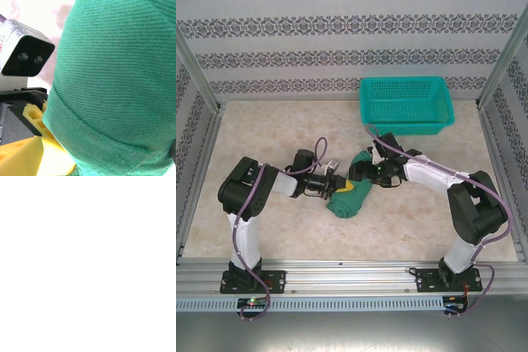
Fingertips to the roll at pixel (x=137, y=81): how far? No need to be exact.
About 5 cm straight-line.

